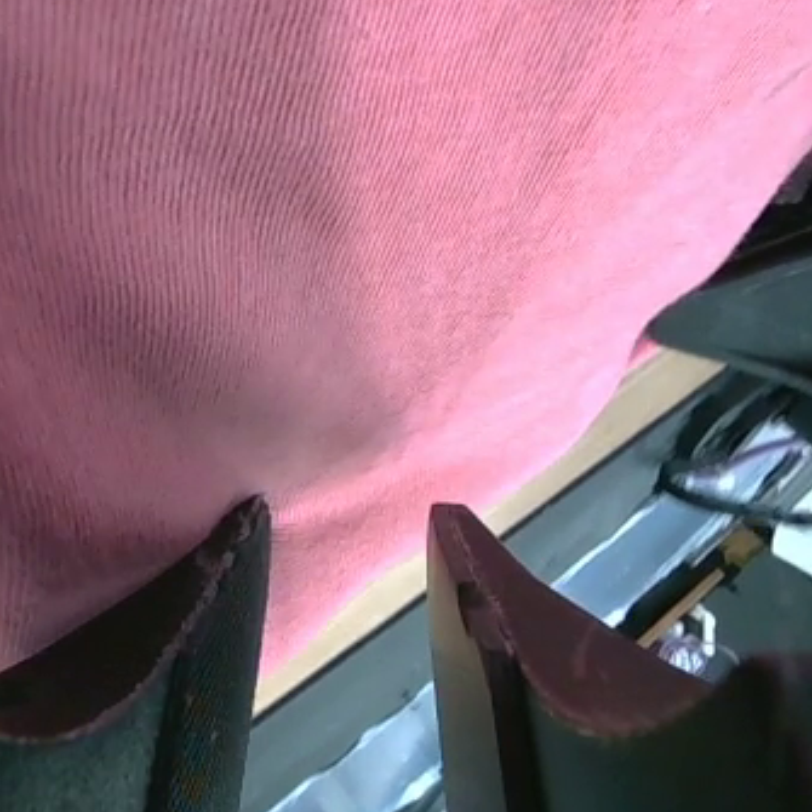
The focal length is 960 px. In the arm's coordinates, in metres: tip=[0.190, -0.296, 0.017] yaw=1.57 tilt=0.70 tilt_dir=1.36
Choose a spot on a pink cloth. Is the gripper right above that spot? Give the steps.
Pink cloth: at (318, 122)
Where the gripper would land: (325, 485)
Error right in the picture ≈ 0.003 m
Error up in the picture ≈ 0.073 m
Picture right, in the arm's axes = (cos(yaw), sin(yaw)) = (cos(1.57), sin(1.57)) = (0.001, 1.000)
Picture up, in the arm's axes = (-sin(yaw), cos(yaw)) = (-1.000, 0.001)
Move = error right · picture right + error up · picture up = 0.003 · (0.001, 1.000) + 0.073 · (-1.000, 0.001) = (-0.073, 0.003) m
Goal = tip + move = (0.190, -0.296) + (-0.073, 0.003) = (0.117, -0.293) m
Length of the move = √((-0.073)² + 0.003²) = 0.073 m
Lined up (within 0.02 m)? 0.073 ≥ 0.02, so no
